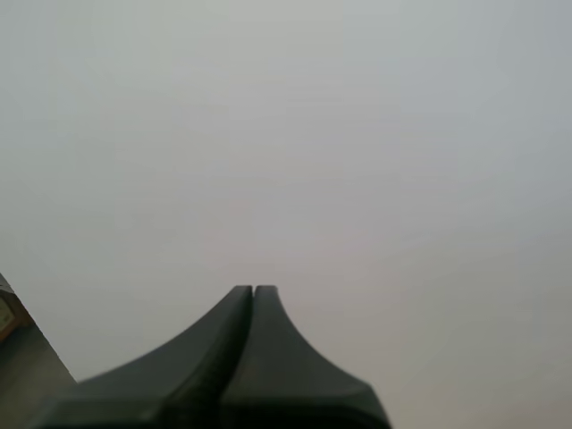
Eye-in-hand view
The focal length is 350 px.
distance from camera to the point at (x=319, y=37)? -> 10.4 inches
How much farther from the viewer is the point at (x=102, y=166) than the point at (x=417, y=84)? -> 2.4 inches
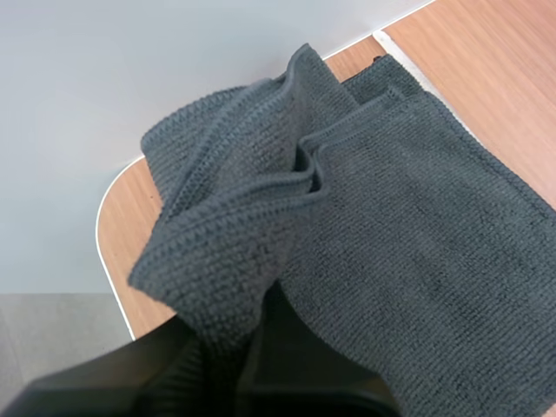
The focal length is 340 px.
distance from camera to the point at (x=387, y=151)? -> 7.7 inches
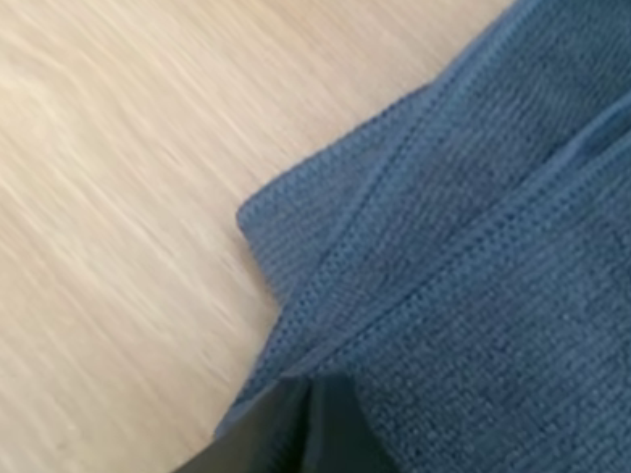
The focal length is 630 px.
distance from camera to the point at (x=381, y=225)? -> 5.5 inches
